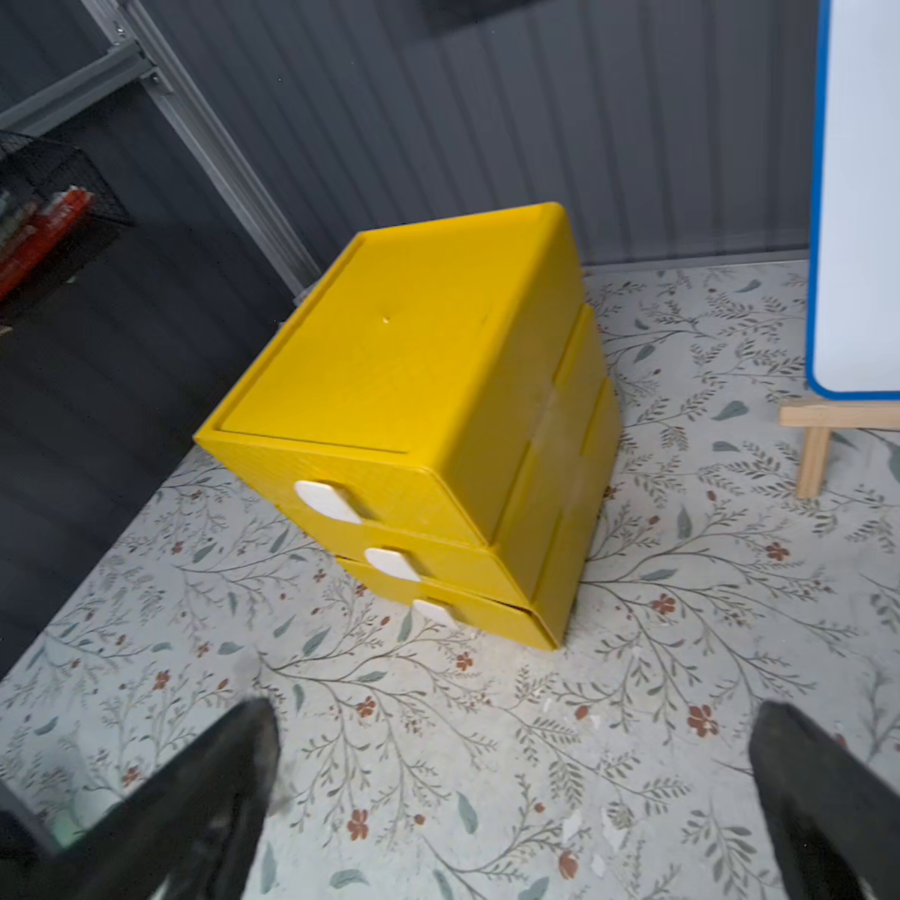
Measured at the fingertips, my distance to the bottom drawer located at <538, 629> is 26.9 centimeters.
